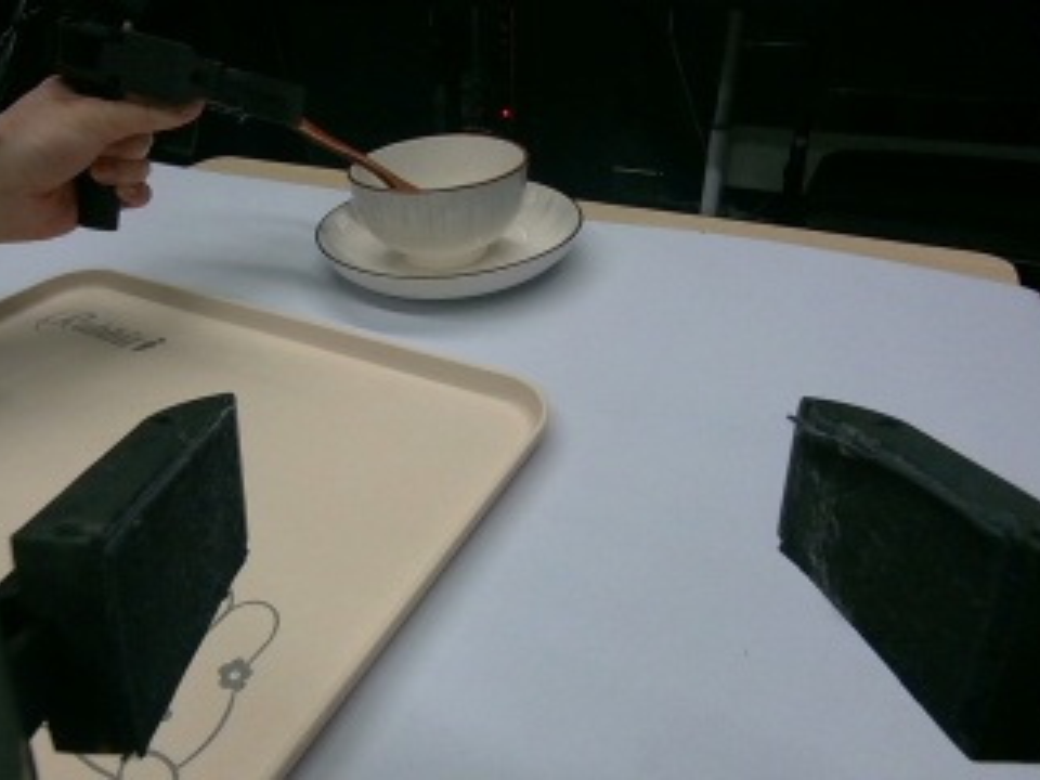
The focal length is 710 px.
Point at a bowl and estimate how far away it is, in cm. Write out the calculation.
Pixel: (440, 222)
Opposite edges: (352, 201), (521, 201)
Size in the image = 521 - 352 = 169 px
True size ≈ 10.5 cm
Distance from the camera = focal length × true size / size in the image = 710 × 10.5 / 169 = 44.1 cm
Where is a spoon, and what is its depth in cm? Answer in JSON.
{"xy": [349, 154], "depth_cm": 46.5}
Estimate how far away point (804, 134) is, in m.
1.121
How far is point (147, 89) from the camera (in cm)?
36.9
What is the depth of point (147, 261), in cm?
53.4
